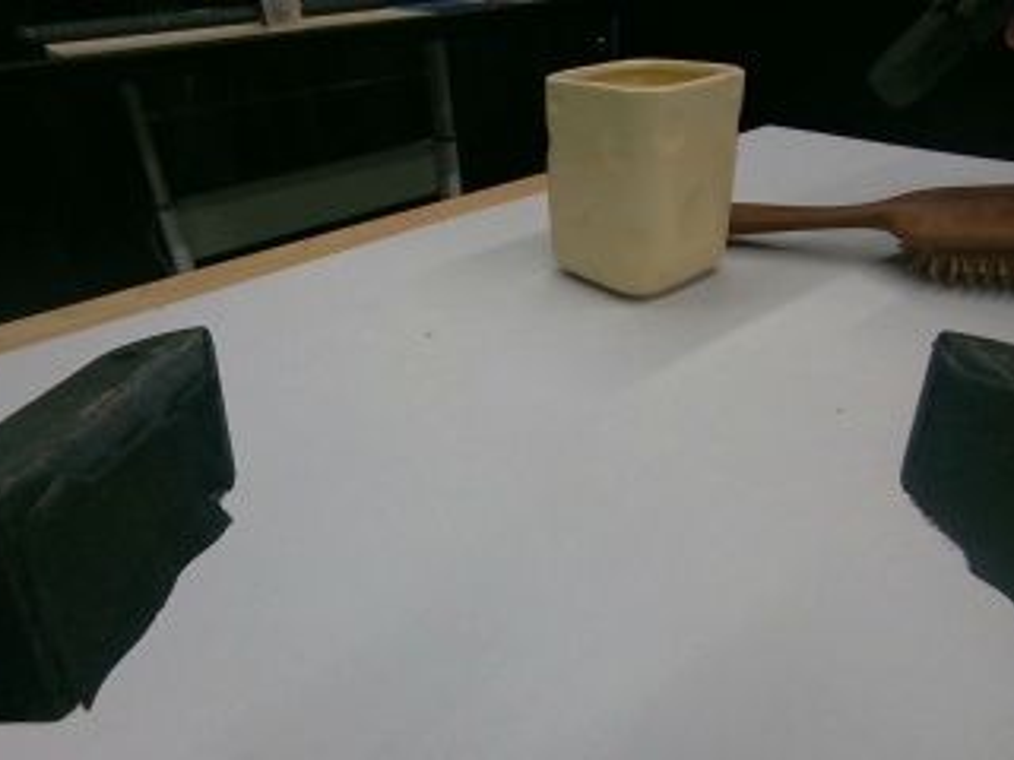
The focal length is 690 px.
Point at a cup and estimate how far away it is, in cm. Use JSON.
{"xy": [644, 112], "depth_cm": 31.9}
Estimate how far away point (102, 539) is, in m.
0.065
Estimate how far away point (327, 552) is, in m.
0.228
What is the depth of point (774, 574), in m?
0.212
